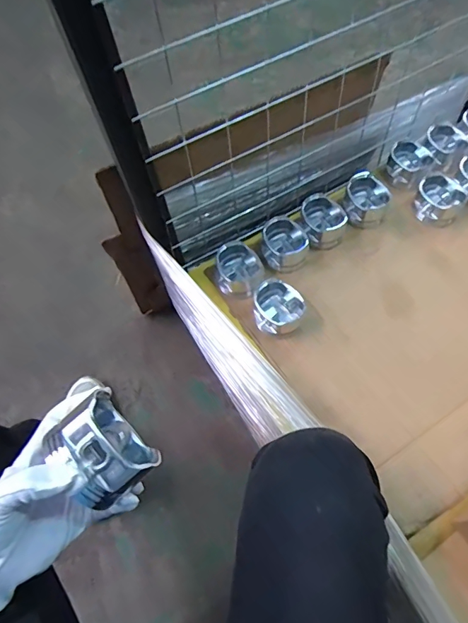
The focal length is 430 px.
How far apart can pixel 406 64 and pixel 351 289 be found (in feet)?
1.112

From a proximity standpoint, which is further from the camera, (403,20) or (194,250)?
(194,250)

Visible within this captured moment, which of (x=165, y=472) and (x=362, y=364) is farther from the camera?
(x=165, y=472)

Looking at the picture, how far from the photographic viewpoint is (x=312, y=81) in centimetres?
56.6

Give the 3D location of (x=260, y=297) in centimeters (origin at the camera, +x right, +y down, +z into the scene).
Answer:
(4.0, -2.2, 64.9)

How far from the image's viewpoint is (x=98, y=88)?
1.427 ft

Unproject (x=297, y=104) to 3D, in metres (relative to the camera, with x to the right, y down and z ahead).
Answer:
(0.086, -0.279, 0.580)

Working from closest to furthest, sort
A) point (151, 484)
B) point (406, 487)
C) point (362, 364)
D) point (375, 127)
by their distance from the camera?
point (406, 487) → point (362, 364) → point (375, 127) → point (151, 484)

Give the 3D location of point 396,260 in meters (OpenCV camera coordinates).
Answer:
(0.263, -0.082, 0.697)

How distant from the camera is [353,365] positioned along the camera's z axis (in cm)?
61.9

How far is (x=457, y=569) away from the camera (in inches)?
19.94

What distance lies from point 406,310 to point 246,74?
402mm

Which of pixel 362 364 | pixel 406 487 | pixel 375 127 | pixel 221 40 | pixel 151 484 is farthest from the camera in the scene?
pixel 151 484

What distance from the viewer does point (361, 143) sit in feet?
2.371

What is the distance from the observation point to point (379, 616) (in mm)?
363

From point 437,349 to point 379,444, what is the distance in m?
0.169

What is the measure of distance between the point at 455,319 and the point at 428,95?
1.246 ft

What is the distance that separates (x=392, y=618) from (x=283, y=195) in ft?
2.004

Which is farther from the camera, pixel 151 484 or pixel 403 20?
pixel 151 484

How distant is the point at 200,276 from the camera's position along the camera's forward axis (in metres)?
0.705

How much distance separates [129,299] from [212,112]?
20.78 inches

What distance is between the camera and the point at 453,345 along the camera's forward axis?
0.624 m

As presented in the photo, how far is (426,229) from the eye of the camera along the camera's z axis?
2.355 ft
